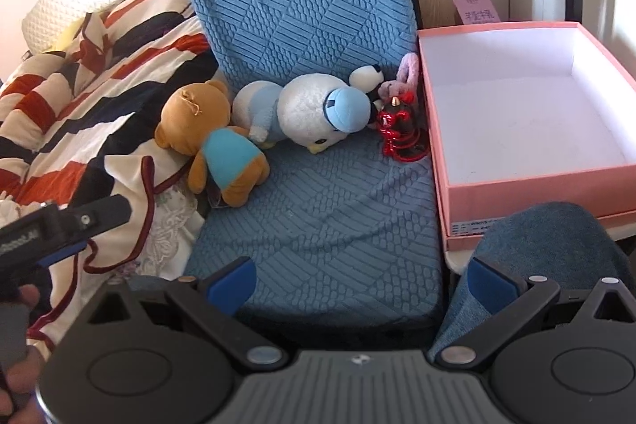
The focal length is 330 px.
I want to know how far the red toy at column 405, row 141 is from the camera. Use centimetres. 45.7 cm.
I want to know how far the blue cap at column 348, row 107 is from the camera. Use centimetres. 43.9 cm.
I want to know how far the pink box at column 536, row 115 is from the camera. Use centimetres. 45.8 cm.
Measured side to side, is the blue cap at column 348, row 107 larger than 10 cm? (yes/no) No.
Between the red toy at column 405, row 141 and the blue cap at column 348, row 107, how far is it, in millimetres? 93 mm.
